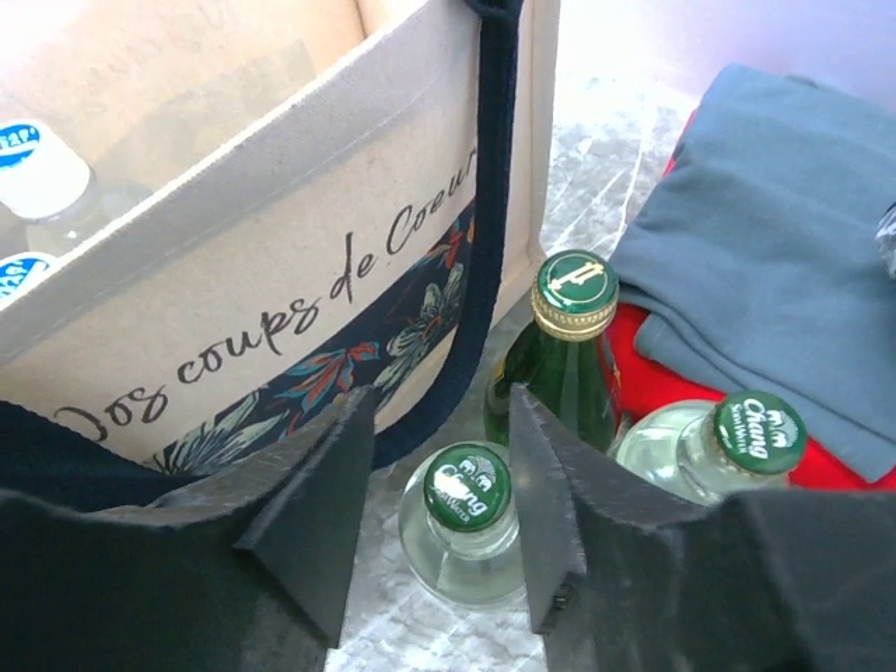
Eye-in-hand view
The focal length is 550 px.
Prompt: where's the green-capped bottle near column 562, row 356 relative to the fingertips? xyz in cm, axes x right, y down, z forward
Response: [4.2, -1.0, 4.8]

